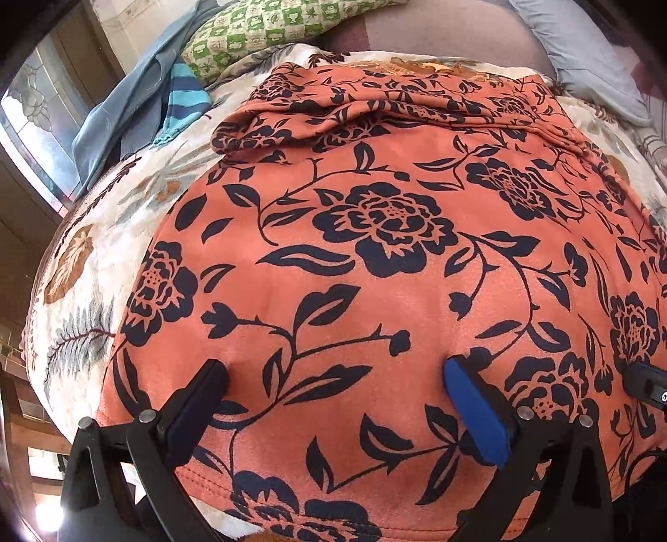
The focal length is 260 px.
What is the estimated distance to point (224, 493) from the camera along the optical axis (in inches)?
3.28

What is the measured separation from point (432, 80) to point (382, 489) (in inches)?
14.58

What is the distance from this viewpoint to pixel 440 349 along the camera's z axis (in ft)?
0.329

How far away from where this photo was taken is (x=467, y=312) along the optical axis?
10.4cm

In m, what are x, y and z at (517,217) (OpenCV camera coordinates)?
(0.107, -0.040, 0.116)

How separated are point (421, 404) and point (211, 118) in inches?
16.19

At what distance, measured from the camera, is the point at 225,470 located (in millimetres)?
88

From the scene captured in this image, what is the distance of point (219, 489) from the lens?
0.276ft

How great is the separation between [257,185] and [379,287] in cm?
11.2

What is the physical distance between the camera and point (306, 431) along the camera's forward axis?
94 millimetres

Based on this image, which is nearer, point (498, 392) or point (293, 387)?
point (498, 392)

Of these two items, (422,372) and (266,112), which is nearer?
(422,372)

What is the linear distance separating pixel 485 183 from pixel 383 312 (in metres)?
0.113

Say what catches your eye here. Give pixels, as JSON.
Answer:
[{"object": "green checked pillow", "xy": [266, 28]}, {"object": "cream leaf-print blanket", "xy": [96, 258]}, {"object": "grey pillow", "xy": [582, 49]}]

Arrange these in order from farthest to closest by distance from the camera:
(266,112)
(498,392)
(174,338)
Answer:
(266,112)
(174,338)
(498,392)

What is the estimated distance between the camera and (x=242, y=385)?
0.348ft

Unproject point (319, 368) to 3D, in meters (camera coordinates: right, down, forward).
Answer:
(-0.006, 0.035, 0.106)

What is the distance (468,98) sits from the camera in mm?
198
